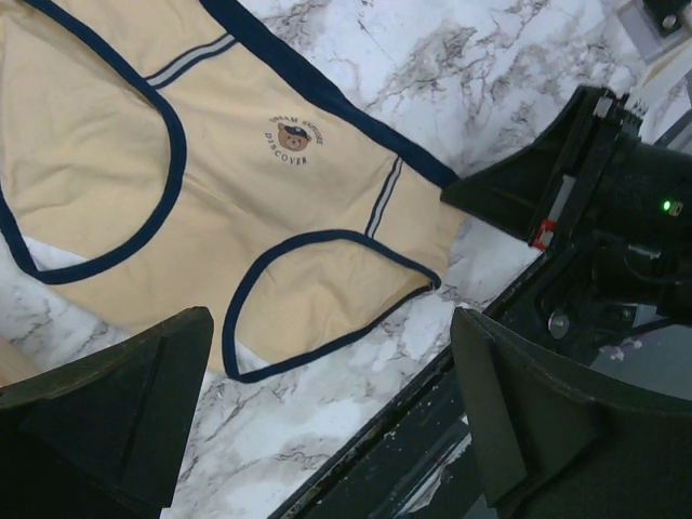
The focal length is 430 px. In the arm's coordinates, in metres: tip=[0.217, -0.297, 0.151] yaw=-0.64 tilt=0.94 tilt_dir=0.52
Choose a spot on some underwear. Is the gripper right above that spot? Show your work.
Underwear: pixel (200, 172)
Going straight down, the gripper lands at: (234, 287)
Offset right in the image: about -0.020 m
Offset up in the image: about 0.071 m
Image right, in the arm's axes = (cos(yaw), sin(yaw)) = (cos(-0.64), sin(-0.64)) = (0.802, -0.597)
Image up, in the arm's axes = (-sin(yaw), cos(yaw)) = (0.597, 0.802)
Move = offset right * image right + offset up * image up = -0.020 * (0.802, -0.597) + 0.071 * (0.597, 0.802) = (0.026, 0.069) m
Target = tip + move = (0.217, -0.297) + (0.026, 0.069) = (0.243, -0.228) m
Length of the move = sqrt(0.026^2 + 0.069^2) = 0.074 m
Lined up (within 0.02 m)? 0.074 >= 0.02, so no
